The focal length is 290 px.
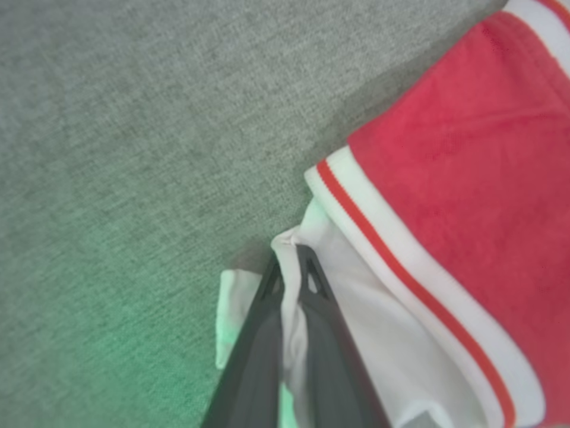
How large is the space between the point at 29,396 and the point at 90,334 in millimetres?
31

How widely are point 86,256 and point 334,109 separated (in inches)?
3.57

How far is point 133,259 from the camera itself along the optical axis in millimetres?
94

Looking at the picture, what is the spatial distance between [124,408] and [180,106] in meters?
0.103

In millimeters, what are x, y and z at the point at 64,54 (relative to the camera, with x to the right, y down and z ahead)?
(-65, -47, 84)

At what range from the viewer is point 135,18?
0.085 meters

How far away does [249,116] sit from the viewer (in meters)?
0.092

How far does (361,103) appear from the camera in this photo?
0.311 feet

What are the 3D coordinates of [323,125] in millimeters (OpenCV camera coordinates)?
(12, -29, 94)

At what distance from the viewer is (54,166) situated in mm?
88

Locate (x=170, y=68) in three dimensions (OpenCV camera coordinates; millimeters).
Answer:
(-35, -44, 88)

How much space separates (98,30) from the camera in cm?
8.5

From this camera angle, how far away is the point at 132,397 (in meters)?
0.101

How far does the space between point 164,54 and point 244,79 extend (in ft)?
0.081

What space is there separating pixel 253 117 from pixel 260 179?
2.0cm

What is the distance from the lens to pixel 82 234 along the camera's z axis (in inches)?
3.59

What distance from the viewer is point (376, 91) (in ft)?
0.311

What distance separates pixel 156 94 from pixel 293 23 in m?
0.048
